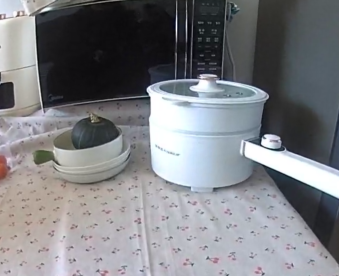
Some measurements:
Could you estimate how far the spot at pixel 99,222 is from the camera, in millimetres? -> Roughly 487 mm.
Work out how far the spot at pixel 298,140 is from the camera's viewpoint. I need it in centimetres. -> Roughly 69.8 cm.
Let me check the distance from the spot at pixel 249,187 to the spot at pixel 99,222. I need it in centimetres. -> Roughly 29.2 cm.
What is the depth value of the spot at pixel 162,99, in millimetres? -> Roughly 527 mm.
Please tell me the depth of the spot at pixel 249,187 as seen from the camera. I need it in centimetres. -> Roughly 58.0 cm.
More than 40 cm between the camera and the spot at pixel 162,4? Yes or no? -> Yes.
